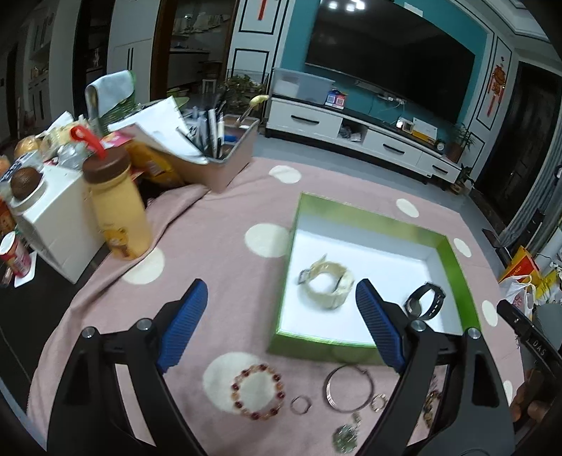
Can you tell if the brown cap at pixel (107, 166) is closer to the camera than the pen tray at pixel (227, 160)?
yes
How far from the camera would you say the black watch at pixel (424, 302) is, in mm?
282 mm
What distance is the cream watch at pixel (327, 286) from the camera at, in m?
0.282 m
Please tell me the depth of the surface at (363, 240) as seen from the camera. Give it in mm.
340 mm
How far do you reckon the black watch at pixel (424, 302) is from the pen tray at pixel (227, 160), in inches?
16.1 in
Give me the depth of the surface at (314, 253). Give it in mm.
320 mm
